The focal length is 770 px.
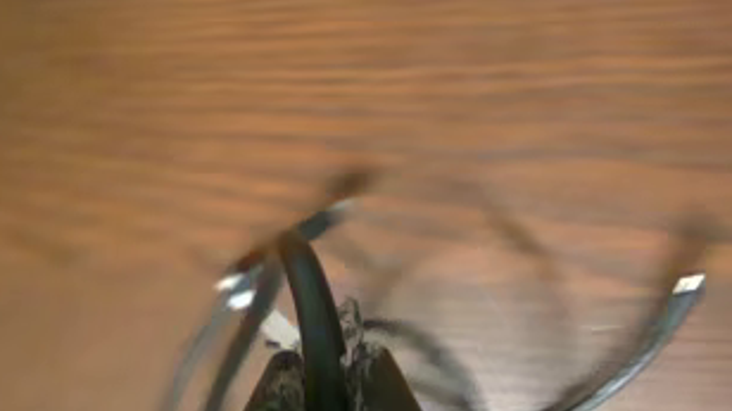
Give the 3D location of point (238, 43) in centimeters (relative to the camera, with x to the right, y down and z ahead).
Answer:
(-5.9, -7.5, 34.9)

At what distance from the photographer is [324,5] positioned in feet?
1.096

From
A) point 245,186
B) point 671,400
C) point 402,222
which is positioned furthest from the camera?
point 245,186

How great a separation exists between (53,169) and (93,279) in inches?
2.38

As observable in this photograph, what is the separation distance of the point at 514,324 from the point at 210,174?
150mm

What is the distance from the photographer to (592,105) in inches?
11.77

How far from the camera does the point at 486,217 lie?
1.031ft

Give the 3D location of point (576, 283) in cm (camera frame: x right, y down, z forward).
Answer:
(8.0, 2.9, 30.4)

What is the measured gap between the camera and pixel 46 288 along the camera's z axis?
390mm

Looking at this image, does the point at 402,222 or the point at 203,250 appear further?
the point at 203,250

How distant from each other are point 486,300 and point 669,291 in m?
0.067

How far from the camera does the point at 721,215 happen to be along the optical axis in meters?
0.286

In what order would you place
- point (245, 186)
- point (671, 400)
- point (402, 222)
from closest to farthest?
point (671, 400)
point (402, 222)
point (245, 186)

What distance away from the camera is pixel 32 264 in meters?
0.393

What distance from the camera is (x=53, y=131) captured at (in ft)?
1.266

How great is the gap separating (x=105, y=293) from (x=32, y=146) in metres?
0.088

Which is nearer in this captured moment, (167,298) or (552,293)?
(552,293)

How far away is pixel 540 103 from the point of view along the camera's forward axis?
30.5 cm

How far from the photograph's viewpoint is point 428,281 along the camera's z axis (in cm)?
32.3

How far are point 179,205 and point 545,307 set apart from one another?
17.1 centimetres

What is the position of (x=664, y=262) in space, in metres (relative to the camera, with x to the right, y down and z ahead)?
(0.109, 0.020, 0.293)

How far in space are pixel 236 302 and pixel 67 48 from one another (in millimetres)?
158

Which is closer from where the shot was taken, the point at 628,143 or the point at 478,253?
the point at 628,143
